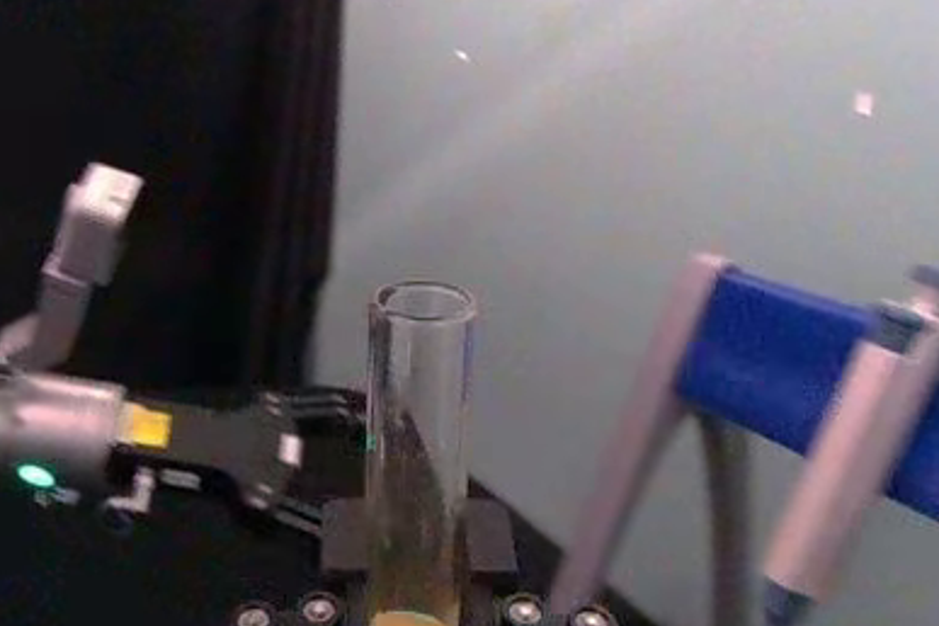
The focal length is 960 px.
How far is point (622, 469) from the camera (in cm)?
48.4
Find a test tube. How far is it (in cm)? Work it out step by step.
Location: (406, 554)
Endpoints: (366, 501), (463, 503)
Apparent span = √((463 - 366)² + (503 - 501)²) = 97 px
Real span ≈ 1.5 cm
Distance from the camera = focal length · real span / apparent span = 960 · 1.5 / 97 = 14.8 cm
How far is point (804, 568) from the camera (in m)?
0.37
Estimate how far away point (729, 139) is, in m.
0.62
